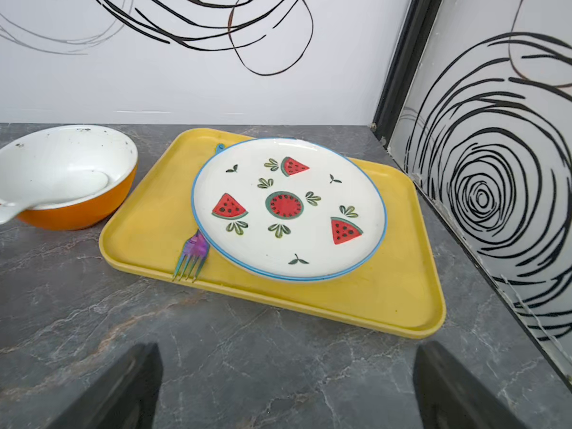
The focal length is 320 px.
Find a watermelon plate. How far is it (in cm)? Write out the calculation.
Position in the image: (286, 208)
Edge pixels: (191, 197), (386, 221)
Size in the image = sqrt((386 - 191)^2 + (221 - 197)^2) = 196 px
Physical size ≈ 20.1 cm
Distance = focal length * physical size / size in the image = 320 * 20.1 / 196 = 32.8 cm
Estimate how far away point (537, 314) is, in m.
0.334
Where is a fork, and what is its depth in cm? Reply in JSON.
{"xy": [191, 256], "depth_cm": 28.8}
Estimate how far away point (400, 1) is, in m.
0.473
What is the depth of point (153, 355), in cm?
9.1
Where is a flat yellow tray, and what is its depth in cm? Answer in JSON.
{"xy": [393, 302], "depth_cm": 28.3}
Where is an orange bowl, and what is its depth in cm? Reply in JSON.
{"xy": [50, 155], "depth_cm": 31.5}
